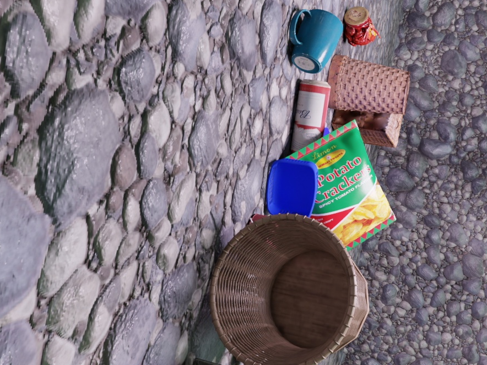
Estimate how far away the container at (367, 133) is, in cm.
152.1
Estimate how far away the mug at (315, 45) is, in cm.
97.8
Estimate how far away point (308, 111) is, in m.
1.050
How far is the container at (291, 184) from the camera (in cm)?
98.9
